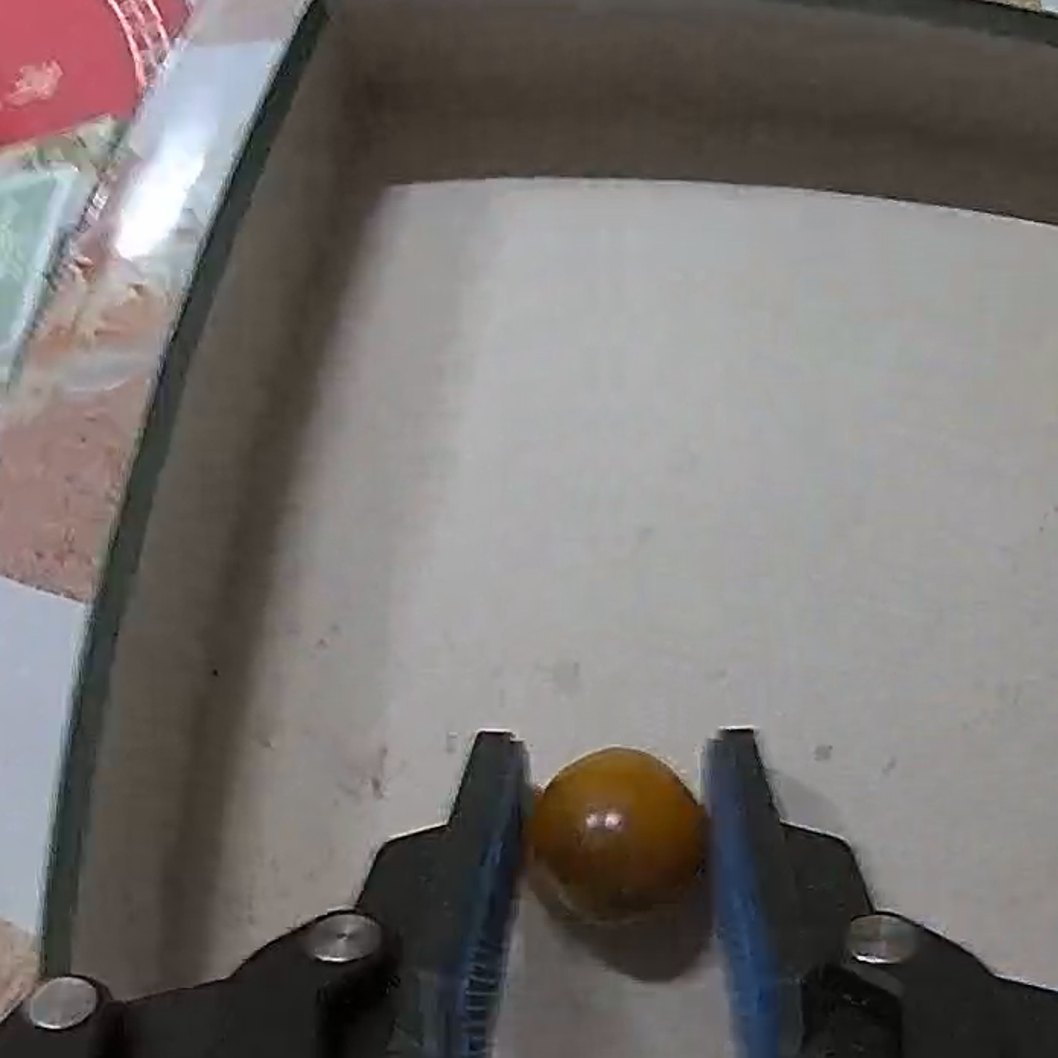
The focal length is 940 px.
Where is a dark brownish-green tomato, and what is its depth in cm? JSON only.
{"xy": [620, 834], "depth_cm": 10.9}
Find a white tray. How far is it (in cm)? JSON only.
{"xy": [653, 361], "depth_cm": 15.1}
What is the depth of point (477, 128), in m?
0.17
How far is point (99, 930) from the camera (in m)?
0.11
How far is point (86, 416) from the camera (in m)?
0.16
